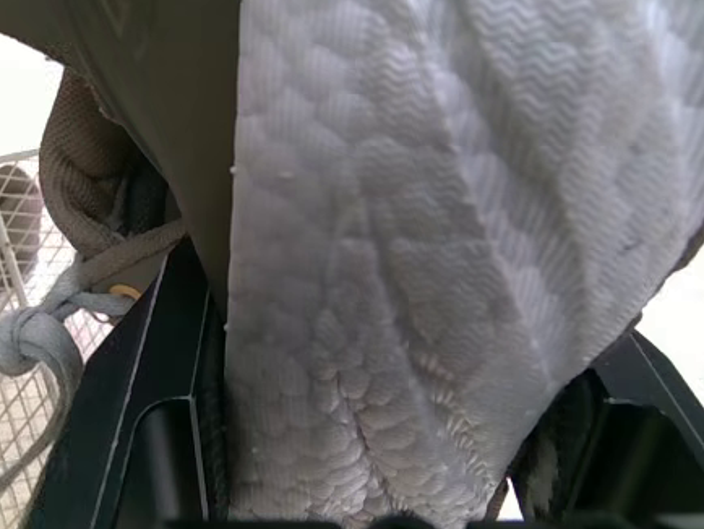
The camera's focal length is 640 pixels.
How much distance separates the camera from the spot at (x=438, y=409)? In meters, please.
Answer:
0.066 meters
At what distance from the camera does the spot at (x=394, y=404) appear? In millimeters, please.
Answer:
66 millimeters
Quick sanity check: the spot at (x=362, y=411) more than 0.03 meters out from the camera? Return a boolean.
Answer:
True
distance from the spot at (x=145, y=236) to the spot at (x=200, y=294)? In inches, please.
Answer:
1.3 inches
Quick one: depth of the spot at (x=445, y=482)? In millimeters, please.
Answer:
73 millimeters
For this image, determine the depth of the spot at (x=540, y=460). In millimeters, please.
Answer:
74 millimeters
